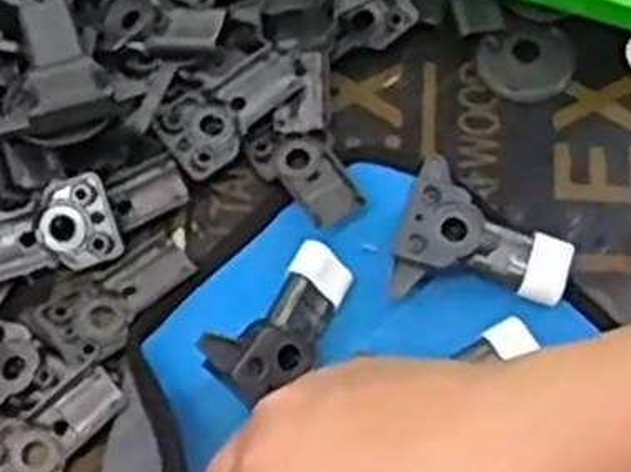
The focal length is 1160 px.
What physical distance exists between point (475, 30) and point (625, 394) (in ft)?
0.642

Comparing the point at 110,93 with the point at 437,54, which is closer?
the point at 110,93

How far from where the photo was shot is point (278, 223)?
448 millimetres

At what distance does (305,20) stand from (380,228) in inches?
3.71

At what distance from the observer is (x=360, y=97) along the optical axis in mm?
478

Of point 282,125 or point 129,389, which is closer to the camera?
point 129,389

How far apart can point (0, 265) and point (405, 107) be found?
0.173m

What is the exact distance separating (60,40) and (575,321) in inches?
8.92

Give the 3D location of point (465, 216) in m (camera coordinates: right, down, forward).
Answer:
(0.056, -0.007, 0.431)

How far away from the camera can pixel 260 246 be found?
1.466ft

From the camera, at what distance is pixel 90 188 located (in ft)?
1.459

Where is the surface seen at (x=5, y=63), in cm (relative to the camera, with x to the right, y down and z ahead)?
(-12.2, -6.8, 45.6)

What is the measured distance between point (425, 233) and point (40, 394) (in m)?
0.156

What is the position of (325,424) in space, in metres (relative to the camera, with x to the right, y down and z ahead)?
(0.003, 0.057, 0.348)

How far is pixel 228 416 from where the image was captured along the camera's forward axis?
0.431 m

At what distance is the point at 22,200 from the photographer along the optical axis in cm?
44.3

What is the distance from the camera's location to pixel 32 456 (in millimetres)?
428

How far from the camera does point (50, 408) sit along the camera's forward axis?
430 mm

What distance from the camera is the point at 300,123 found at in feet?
1.536

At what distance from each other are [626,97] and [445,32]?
0.079 m
